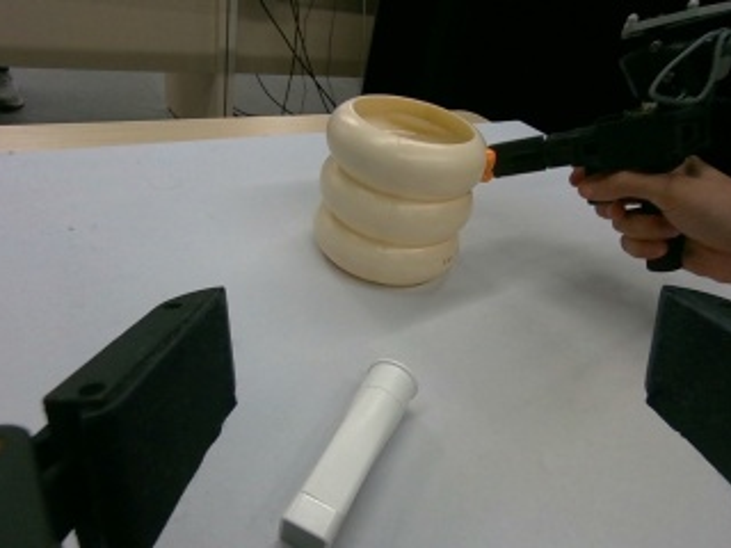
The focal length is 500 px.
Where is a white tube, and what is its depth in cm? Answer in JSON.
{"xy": [352, 466], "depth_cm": 19.9}
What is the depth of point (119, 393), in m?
0.06
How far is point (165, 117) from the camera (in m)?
2.13
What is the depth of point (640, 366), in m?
0.33
